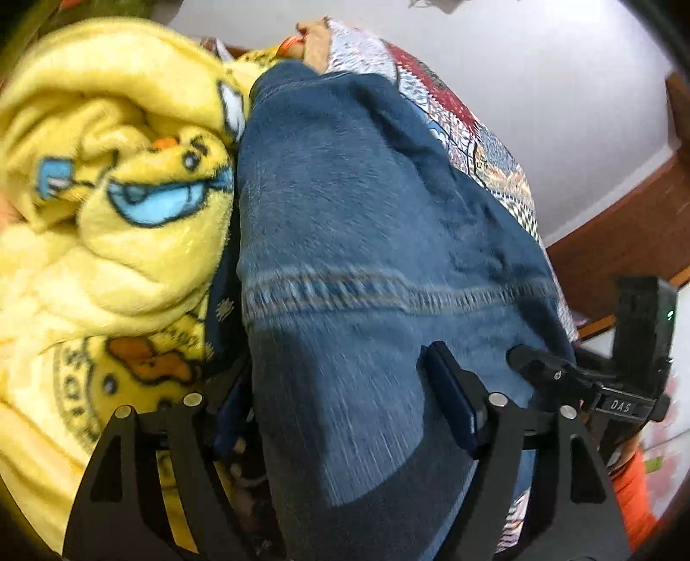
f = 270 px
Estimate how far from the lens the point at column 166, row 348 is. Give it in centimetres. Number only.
10.9
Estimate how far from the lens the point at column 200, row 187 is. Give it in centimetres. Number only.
10.7
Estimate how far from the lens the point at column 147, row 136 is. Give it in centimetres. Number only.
9.5
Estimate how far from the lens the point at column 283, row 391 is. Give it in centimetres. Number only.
7.1
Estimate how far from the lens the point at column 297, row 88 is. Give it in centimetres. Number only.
12.5
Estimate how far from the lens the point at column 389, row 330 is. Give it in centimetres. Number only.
8.7
